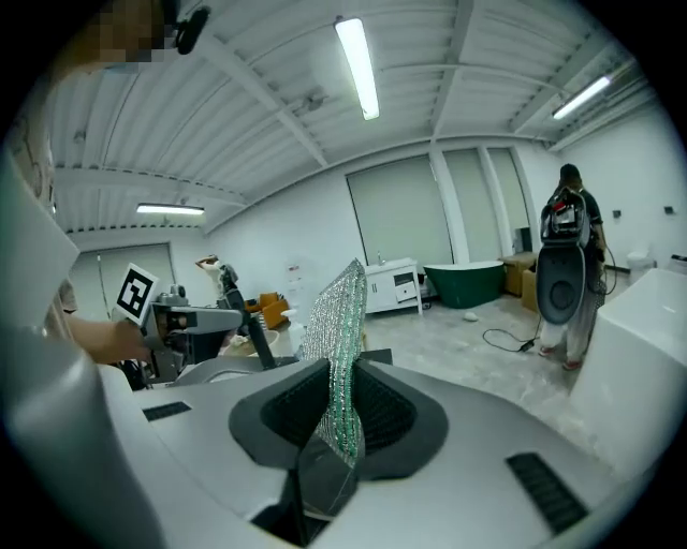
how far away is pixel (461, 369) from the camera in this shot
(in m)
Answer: 1.054 meters
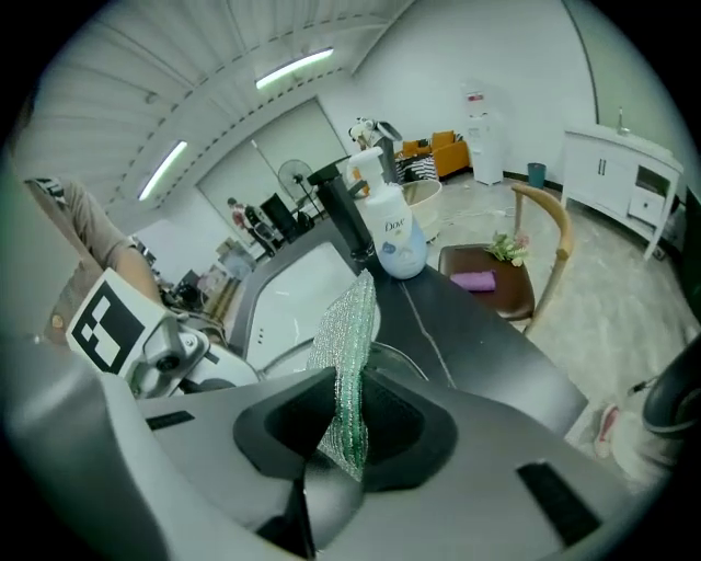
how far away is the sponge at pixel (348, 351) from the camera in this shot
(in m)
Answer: 0.101 meters
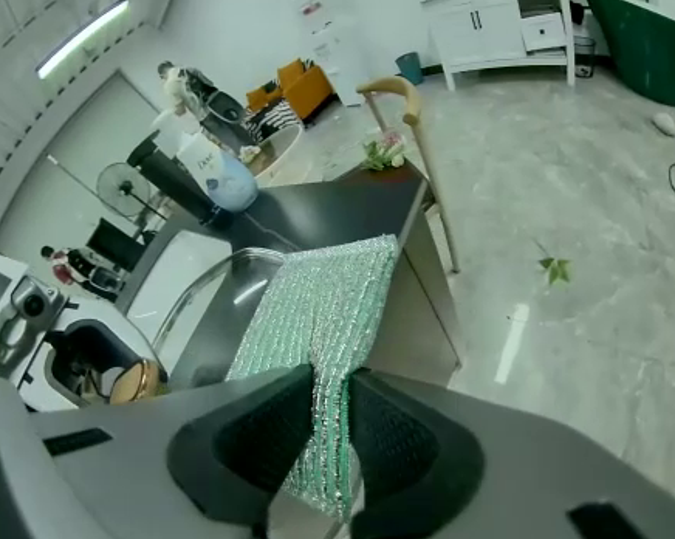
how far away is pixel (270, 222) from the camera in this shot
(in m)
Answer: 0.273 meters
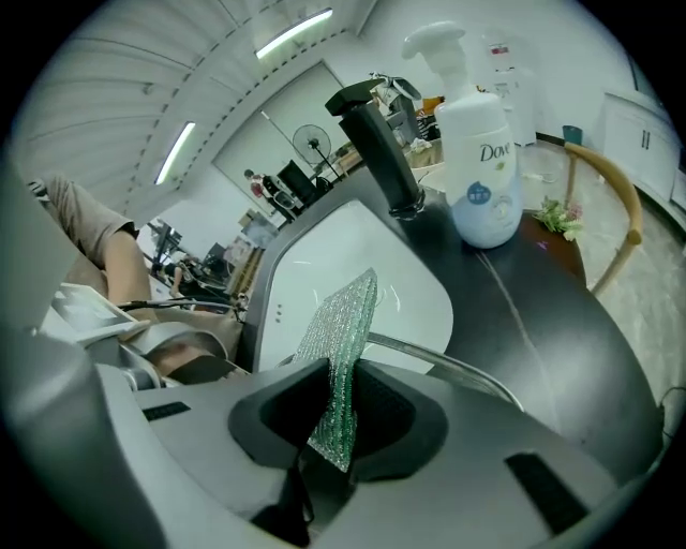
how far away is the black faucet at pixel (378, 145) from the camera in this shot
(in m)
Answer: 0.159 meters
